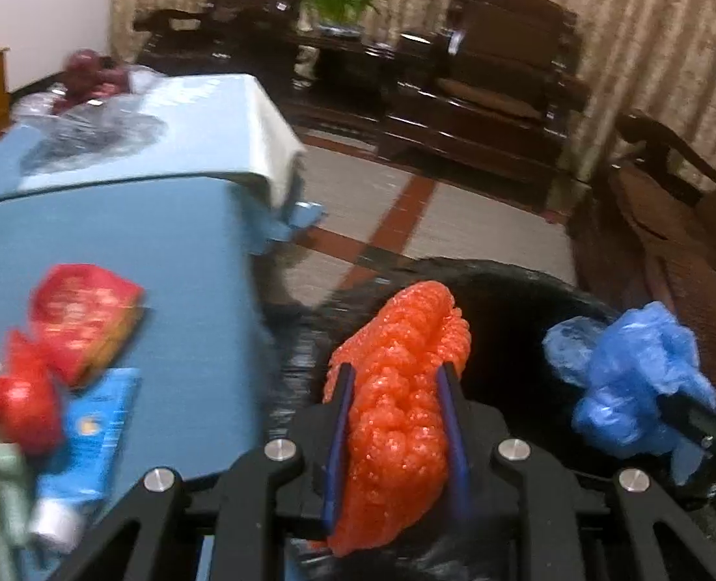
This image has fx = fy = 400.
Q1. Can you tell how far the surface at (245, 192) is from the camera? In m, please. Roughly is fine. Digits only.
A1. 0.49

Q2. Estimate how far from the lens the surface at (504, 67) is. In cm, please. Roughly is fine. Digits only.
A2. 176

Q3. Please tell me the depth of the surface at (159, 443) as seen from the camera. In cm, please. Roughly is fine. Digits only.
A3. 21

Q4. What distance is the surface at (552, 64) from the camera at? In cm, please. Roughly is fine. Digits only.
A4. 169

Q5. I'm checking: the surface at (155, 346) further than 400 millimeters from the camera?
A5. No.

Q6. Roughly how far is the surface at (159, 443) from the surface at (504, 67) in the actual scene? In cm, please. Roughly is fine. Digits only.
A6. 217

